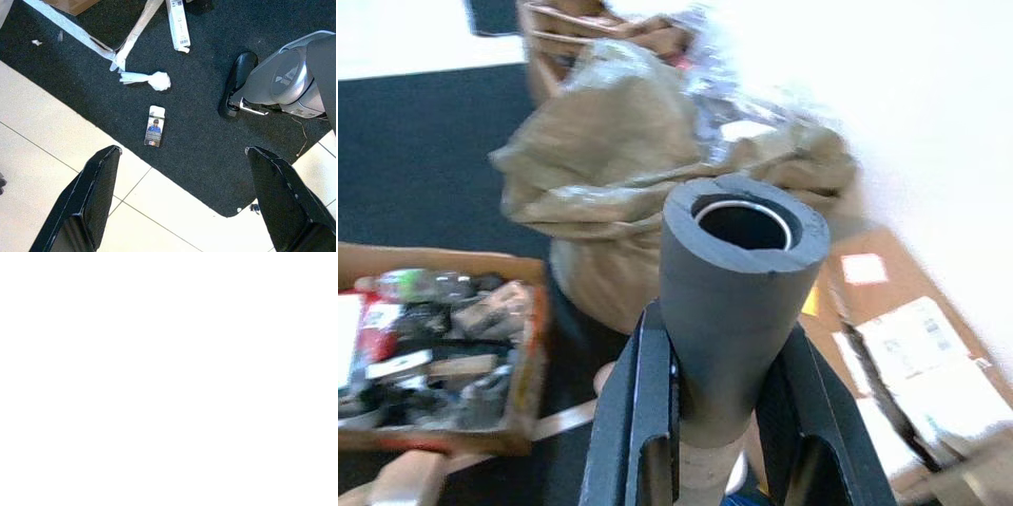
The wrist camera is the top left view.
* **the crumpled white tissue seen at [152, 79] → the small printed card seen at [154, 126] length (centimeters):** 14.0
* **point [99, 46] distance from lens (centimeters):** 59.2
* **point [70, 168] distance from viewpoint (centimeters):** 72.0
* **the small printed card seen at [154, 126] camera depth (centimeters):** 65.0
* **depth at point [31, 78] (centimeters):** 62.8
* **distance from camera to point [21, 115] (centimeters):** 66.8
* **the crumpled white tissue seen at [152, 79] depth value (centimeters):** 60.1
